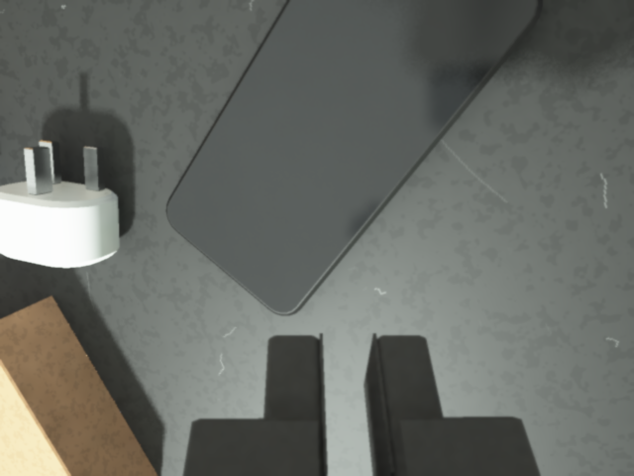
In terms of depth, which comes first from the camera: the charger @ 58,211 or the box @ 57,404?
charger
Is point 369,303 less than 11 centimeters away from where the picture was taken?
no
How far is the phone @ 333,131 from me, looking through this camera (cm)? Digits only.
16.7
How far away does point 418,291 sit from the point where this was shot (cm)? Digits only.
18.1
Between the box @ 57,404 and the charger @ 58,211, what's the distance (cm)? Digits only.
9.2
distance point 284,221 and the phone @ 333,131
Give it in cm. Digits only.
3.8
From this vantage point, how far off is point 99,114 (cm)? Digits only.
20.2
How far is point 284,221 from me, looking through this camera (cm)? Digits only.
18.1
